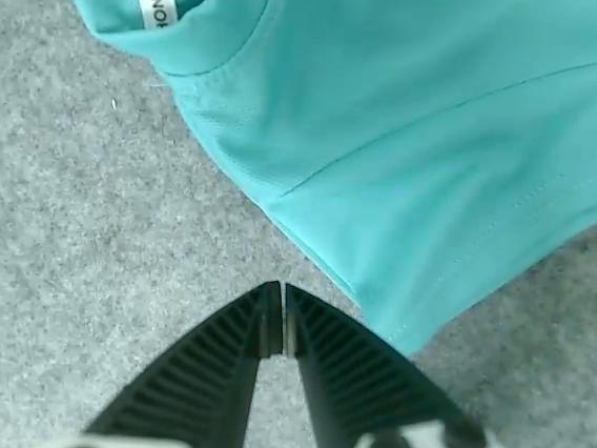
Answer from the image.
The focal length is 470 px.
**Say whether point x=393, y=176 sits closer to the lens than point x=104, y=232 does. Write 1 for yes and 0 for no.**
1

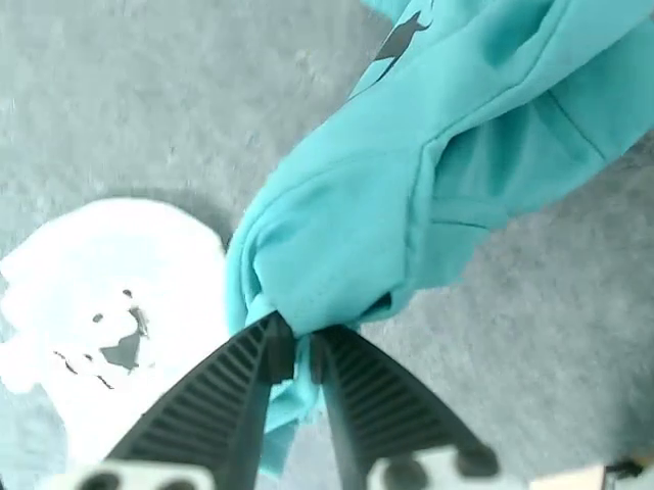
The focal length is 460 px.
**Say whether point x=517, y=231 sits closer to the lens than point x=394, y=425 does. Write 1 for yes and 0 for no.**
0

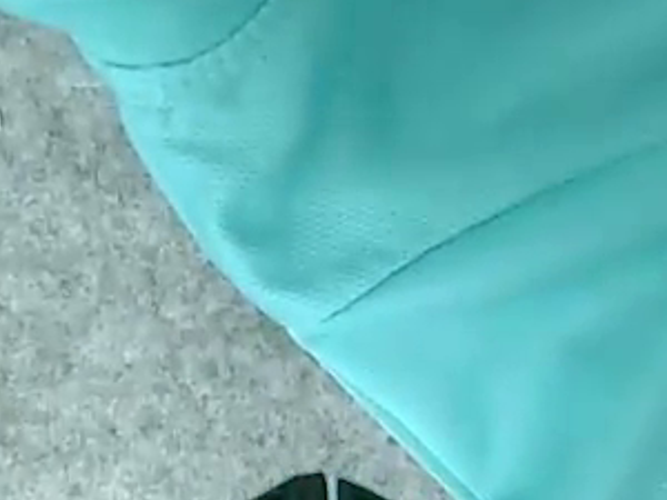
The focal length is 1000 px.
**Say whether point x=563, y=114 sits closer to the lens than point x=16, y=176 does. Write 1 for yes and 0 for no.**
1

